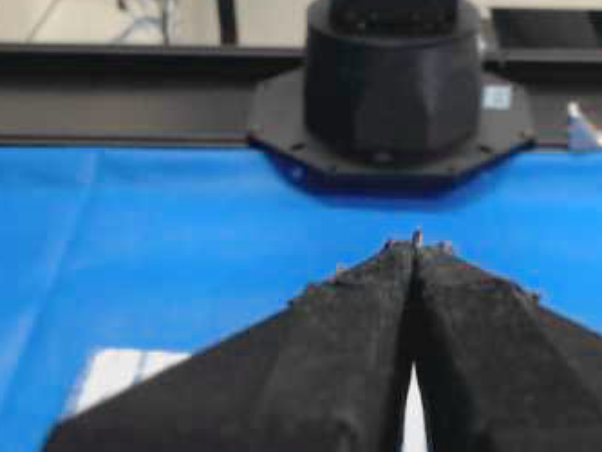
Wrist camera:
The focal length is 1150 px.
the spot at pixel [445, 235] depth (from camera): 74.4 cm
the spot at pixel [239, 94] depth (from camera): 95.3 cm
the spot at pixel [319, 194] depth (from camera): 79.4 cm
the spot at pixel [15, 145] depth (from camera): 87.2 cm
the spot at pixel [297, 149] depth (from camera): 82.4 cm
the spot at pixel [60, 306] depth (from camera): 68.2 cm
